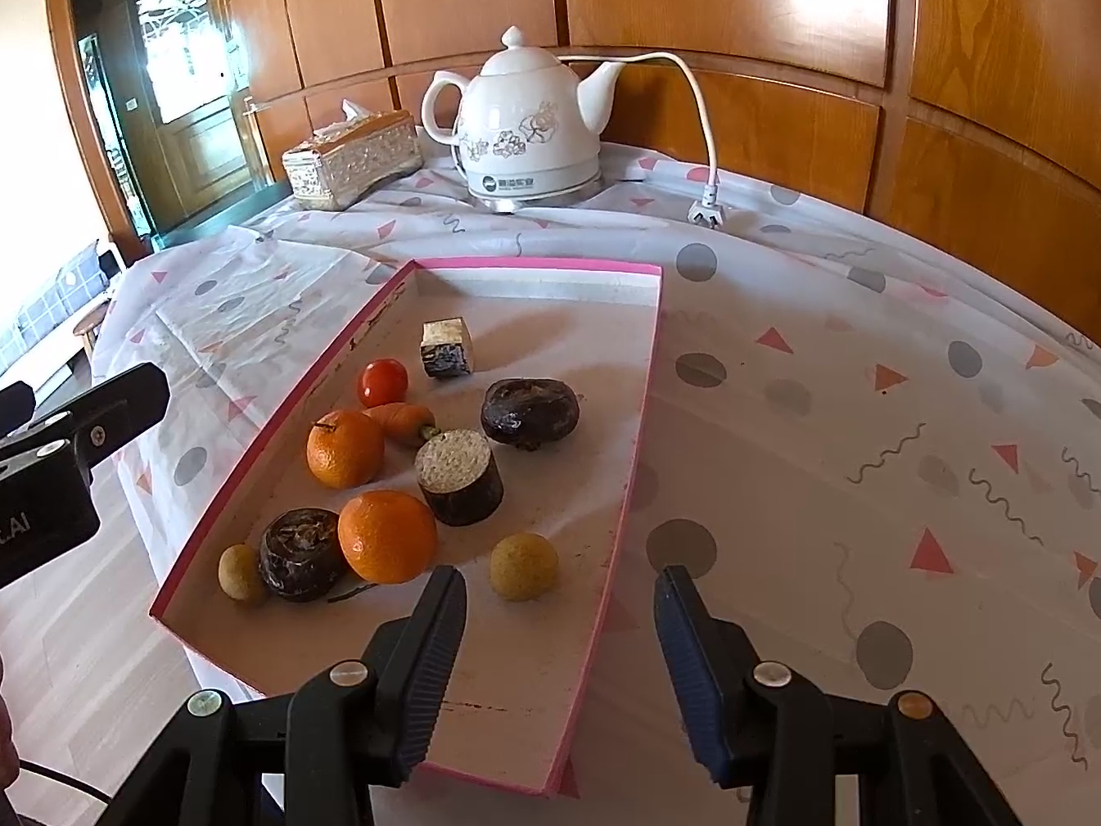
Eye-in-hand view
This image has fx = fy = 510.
- Of the red tomato seen at (385, 379) and the white electric kettle, is the white electric kettle the one that isn't nearer the camera?
- yes
- If the red tomato seen at (385, 379) were pushed a little toward the left edge of the frame, would it get farther from the centre?
- yes
- Starting at the camera, which would the arm touch after the longer straight move, the red tomato seen at (385, 379) or the white electric kettle?
- the white electric kettle
- Scrolling through this picture from its upper end, which of the small cube seen at (444, 346) or the white electric kettle do you come across first?
- the white electric kettle
